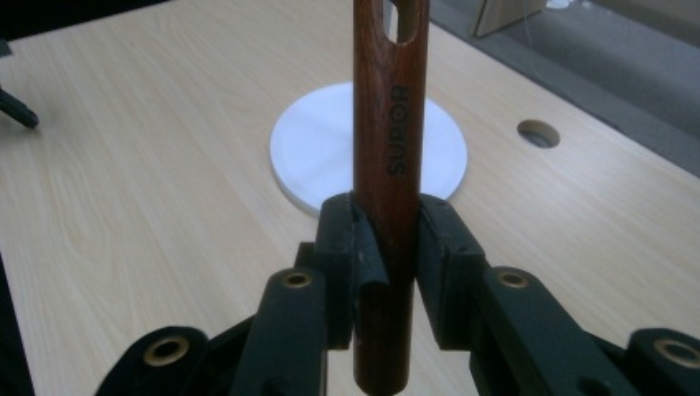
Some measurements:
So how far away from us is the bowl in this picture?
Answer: not in the image
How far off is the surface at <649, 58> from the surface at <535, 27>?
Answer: 0.57 meters
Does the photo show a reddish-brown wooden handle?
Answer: yes
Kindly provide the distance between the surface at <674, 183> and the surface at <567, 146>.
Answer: 0.11 meters
